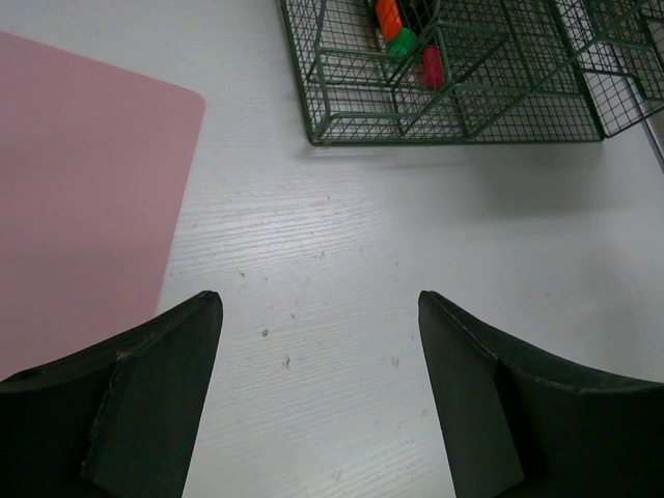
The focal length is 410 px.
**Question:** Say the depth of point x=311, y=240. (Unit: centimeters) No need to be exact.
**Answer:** About 33 cm

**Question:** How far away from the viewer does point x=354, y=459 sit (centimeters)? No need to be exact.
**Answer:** About 30 cm

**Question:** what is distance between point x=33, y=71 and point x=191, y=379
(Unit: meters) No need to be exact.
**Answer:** About 0.30 m

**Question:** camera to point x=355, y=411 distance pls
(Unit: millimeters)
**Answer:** About 308 mm

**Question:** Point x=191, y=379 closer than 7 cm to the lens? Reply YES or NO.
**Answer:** NO

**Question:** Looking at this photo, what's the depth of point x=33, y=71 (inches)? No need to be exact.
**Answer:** About 12 in

